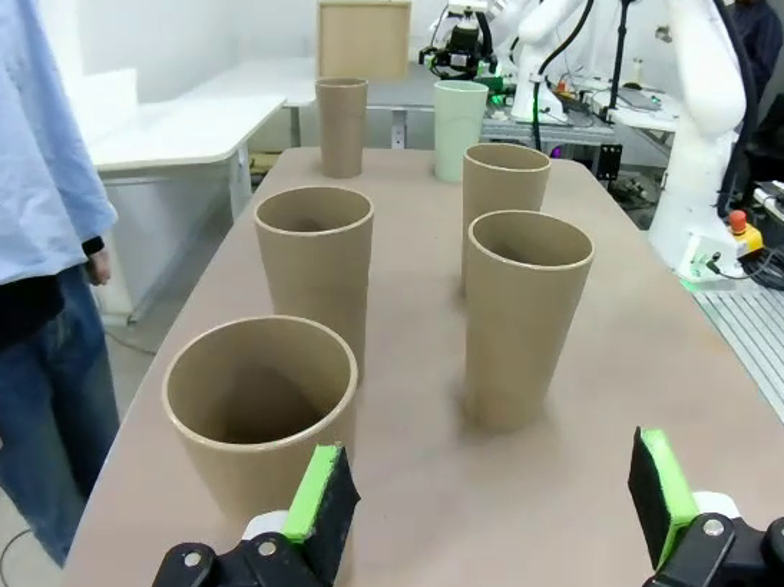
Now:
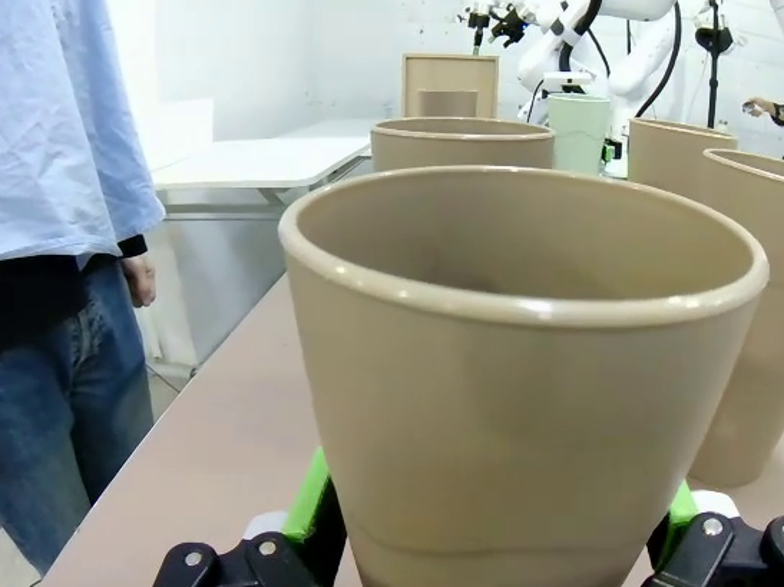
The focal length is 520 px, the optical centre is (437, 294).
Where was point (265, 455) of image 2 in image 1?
hidden
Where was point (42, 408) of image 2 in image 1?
[31, 389]
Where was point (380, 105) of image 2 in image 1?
[300, 39]
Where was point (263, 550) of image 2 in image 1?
on the gripper
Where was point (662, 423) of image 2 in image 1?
[340, 434]
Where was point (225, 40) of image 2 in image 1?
out of view
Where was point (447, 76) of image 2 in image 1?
[361, 22]
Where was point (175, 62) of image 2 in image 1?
[98, 24]
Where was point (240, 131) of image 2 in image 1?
[161, 81]
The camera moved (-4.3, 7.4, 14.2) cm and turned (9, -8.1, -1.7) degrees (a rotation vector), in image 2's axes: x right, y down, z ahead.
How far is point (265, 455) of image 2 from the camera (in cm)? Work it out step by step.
Same point in image 1: hidden, so can't triangulate
Depth ~ 25.7 cm
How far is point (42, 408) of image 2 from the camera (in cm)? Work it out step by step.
Same point in image 1: (31, 389)
Lens distortion: too large to triangulate
Depth ~ 41.6 cm
